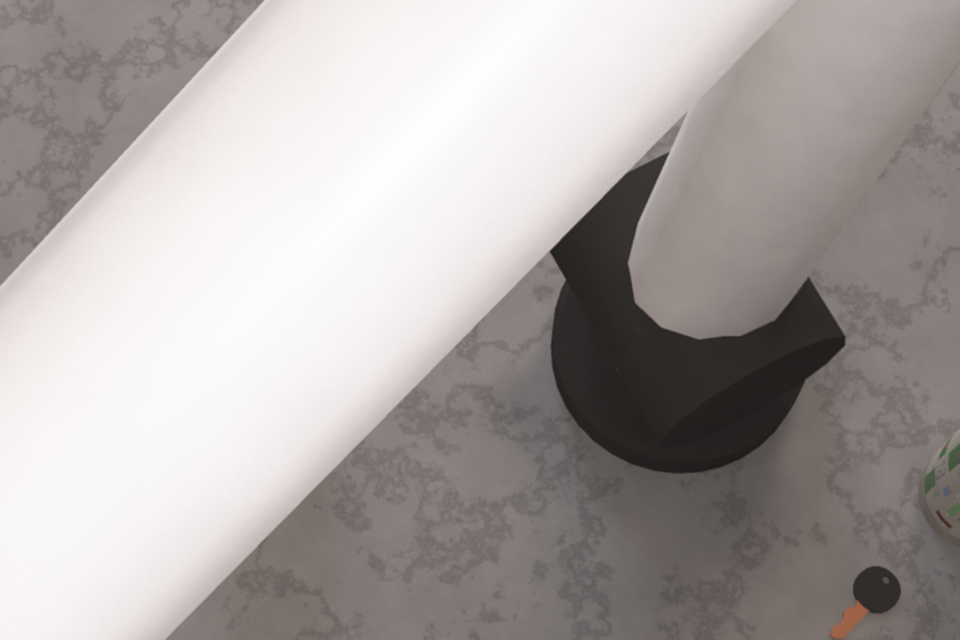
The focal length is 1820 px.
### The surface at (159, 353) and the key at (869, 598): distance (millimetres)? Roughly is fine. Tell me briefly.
Roughly 649 millimetres.

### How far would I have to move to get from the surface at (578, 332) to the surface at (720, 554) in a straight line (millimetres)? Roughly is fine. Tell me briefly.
Just about 136 millimetres.

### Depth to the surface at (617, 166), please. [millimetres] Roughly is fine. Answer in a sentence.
I'd estimate 363 millimetres.

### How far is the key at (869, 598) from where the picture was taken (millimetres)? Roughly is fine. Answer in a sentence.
I'd say 929 millimetres.

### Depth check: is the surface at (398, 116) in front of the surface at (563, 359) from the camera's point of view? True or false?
True.

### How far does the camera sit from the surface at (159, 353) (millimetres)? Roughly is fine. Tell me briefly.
About 351 millimetres from the camera.

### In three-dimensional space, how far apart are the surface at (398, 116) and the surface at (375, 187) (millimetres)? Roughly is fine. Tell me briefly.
Roughly 14 millimetres.

